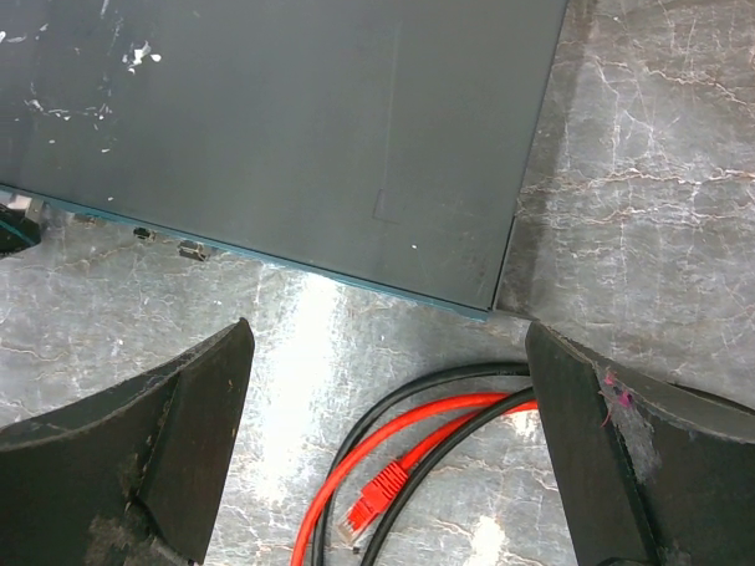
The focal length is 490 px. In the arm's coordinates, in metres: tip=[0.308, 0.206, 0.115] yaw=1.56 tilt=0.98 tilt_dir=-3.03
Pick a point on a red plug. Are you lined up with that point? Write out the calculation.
Red plug: pixel (379, 491)
Spot straight below the gripper: (425, 328)
Gap right in the picture ≈ -0.021 m
Gap up in the picture ≈ -0.077 m
Picture right, in the arm's axes = (cos(yaw), sin(yaw)) = (cos(1.56), sin(1.56)) = (0.011, 1.000)
Picture up, in the arm's axes = (-sin(yaw), cos(yaw)) = (-1.000, 0.011)
Move = gap right · picture right + gap up · picture up = -0.021 · (0.011, 1.000) + (-0.077) · (-1.000, 0.011) = (0.077, -0.022) m
Target = tip + move = (0.308, 0.206) + (0.077, -0.022) = (0.385, 0.184) m
Length of the move = √(0.077² + (-0.022)²) = 0.080 m
Lined up (within 0.02 m)? 0.080 ≥ 0.02, so no
